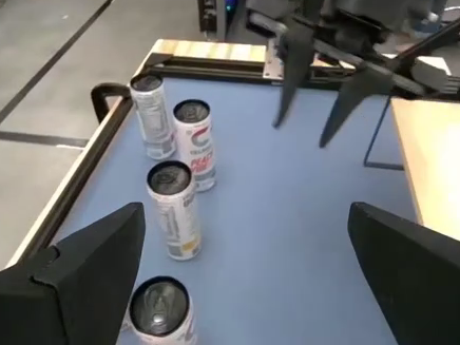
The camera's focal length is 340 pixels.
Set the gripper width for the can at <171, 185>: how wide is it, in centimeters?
4.9 cm

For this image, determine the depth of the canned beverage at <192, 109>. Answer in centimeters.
52.4 cm

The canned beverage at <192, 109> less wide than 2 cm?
nope

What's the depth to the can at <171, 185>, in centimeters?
43.0 cm

